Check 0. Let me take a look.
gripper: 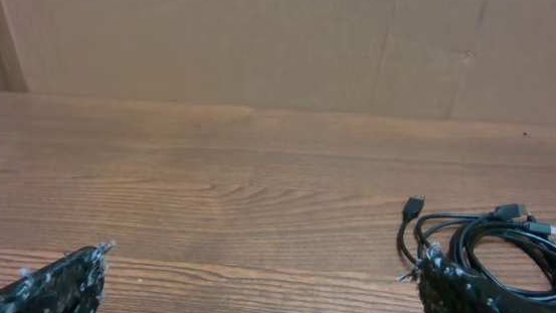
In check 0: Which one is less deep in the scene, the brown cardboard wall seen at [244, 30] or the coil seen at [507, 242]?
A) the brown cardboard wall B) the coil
B
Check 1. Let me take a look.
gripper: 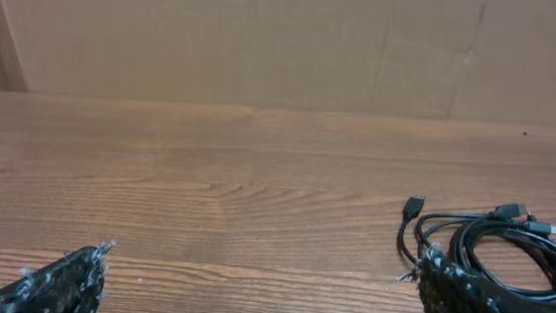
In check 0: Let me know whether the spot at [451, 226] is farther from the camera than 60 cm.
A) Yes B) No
B
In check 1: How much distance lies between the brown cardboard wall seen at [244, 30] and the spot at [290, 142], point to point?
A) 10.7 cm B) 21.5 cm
B
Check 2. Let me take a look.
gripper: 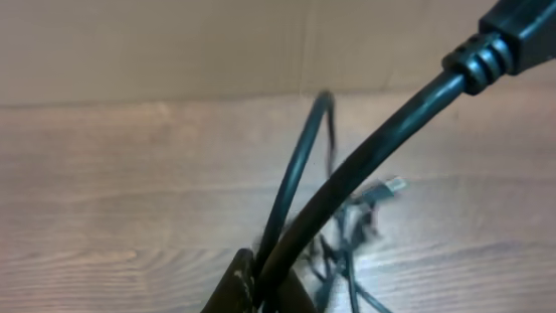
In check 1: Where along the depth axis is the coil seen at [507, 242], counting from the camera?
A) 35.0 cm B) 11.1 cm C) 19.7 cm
A
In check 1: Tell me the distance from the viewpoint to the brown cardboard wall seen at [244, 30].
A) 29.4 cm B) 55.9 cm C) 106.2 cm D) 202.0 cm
B
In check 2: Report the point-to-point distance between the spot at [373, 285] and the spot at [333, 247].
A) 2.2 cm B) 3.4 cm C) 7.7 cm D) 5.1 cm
C
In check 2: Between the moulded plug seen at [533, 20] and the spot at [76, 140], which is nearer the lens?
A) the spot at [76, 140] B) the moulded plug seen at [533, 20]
B
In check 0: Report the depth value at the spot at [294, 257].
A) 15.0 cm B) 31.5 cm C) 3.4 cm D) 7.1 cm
B
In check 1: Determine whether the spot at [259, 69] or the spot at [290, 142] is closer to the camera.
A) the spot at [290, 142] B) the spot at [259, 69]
A
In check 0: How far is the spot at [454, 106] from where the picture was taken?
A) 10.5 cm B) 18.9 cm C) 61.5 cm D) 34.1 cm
C
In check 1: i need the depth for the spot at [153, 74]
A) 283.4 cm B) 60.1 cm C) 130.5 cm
B
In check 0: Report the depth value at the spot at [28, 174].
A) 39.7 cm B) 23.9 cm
A
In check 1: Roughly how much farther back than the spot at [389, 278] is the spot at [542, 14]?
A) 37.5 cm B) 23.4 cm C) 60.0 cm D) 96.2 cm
B
